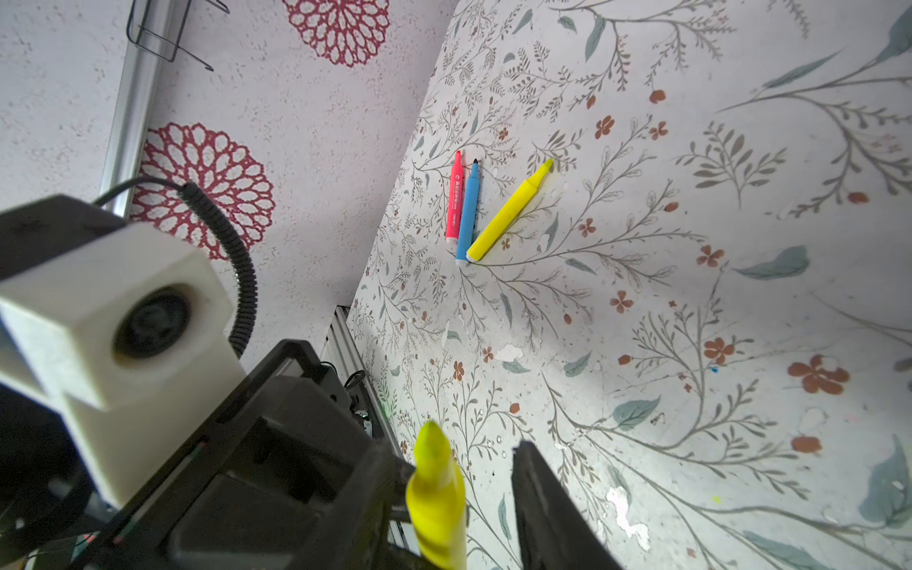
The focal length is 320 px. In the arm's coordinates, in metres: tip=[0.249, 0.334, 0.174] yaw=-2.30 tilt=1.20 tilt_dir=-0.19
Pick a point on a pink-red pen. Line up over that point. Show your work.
Pink-red pen: at (455, 197)
Spot straight below the gripper: (669, 449)
Offset right in the picture ≈ -0.159 m
Offset up in the picture ≈ 0.259 m
Picture right, in the arm's axes = (cos(yaw), sin(yaw)) = (cos(-2.30), sin(-2.30)) = (-0.666, -0.746)
Picture up, in the arm's axes = (-sin(yaw), cos(yaw)) = (0.746, -0.666)
Move = offset right * picture right + offset up * picture up = -0.159 * (-0.666, -0.746) + 0.259 * (0.746, -0.666) = (0.299, -0.054) m
Goal = tip + move = (0.249, 0.334) + (0.299, -0.054) = (0.548, 0.280) m
Distance to move = sqrt(0.299^2 + (-0.054)^2) = 0.304 m
Already lined up (within 0.02 m)? 0.304 >= 0.02, so no
